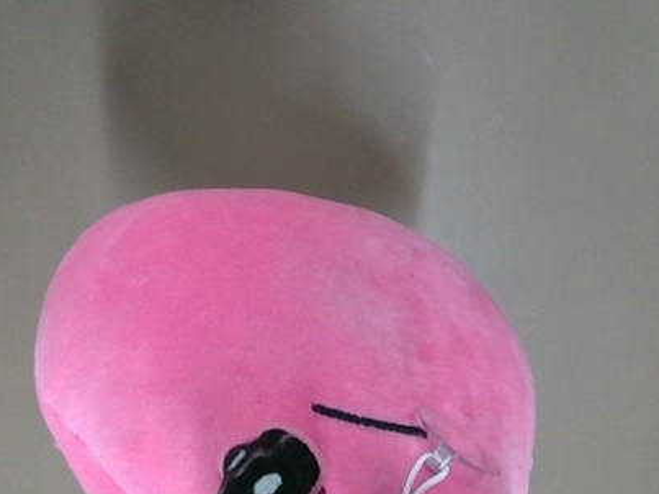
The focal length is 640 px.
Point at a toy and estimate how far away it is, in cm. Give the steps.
Position in the image: (252, 349)
Edge pixels: (72, 467), (529, 369)
Apparent size = √((529 − 72)² + (467 − 369)²) = 467 px
True size ≈ 19.2 cm
Distance = focal length × true size / apparent size = 640 × 19.2 / 467 = 26.3 cm
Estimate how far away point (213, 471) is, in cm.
21.7
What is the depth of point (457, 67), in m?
0.39
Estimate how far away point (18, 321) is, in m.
0.46
